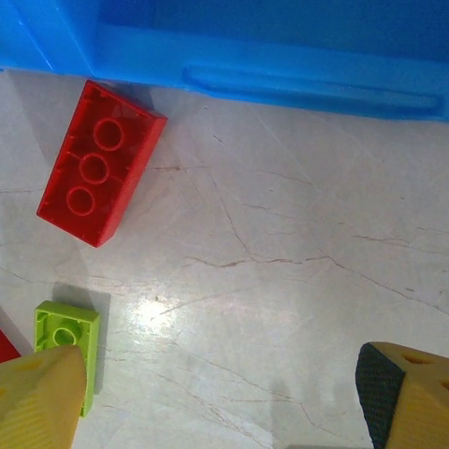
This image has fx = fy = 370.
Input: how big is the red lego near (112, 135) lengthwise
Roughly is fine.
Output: 0.06 metres
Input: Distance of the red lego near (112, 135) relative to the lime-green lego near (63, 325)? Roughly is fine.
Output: 0.11 metres
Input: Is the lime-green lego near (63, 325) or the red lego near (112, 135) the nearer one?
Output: The red lego
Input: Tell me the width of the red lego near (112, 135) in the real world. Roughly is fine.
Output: 0.03 metres
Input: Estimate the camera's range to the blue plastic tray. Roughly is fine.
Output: 0.10 metres
